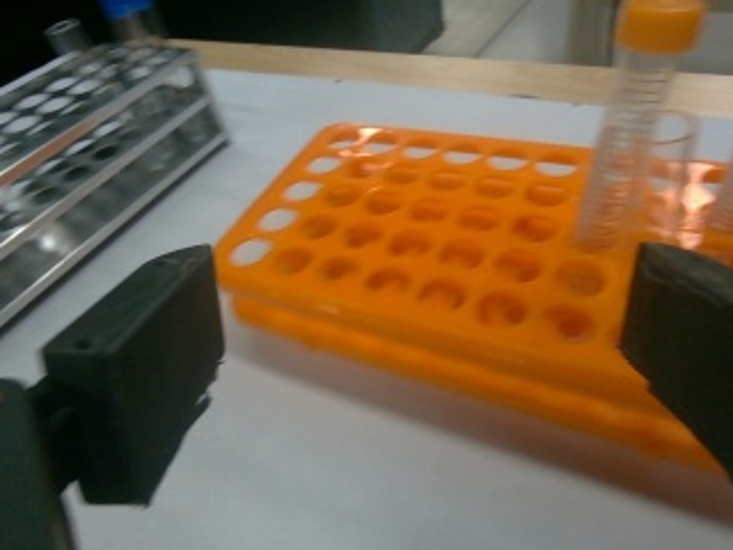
Prompt: Not the pixel distance, the real one: how far is the spot at (x=431, y=124) from the spot at (x=537, y=450)?
Response: Approx. 248 millimetres.

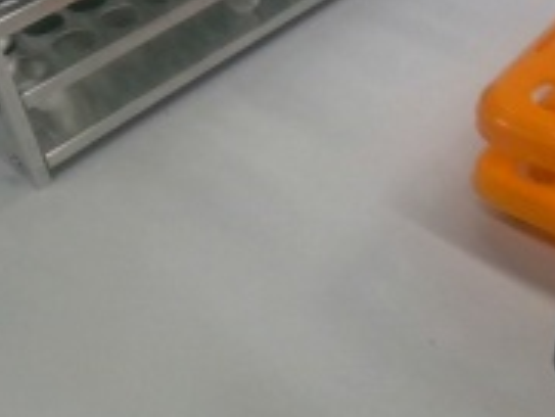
Prompt: Not the pixel distance, the real one: how far is the spot at (x=173, y=160) from the spot at (x=108, y=268)?
Response: Approx. 60 millimetres.

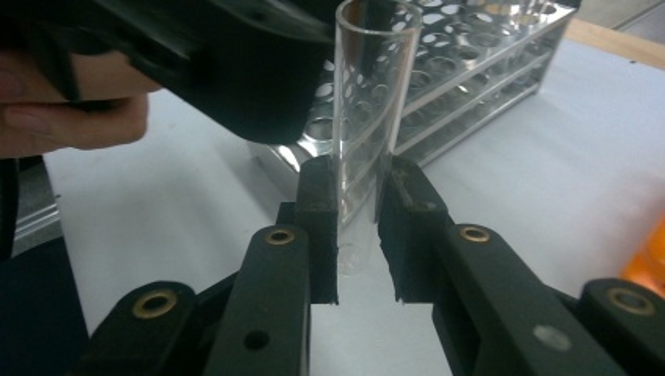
Prompt: Not the pixel distance, the real one: how far is the spot at (x=243, y=191) from the spot at (x=519, y=108)?
Response: Approx. 243 millimetres.

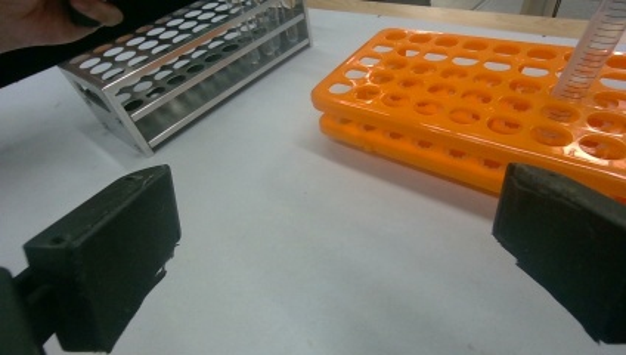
Prompt: Not the pixel distance, the real one: how far is the spot at (x=208, y=59) from the spot at (x=485, y=86)?
Response: Approx. 250 millimetres.

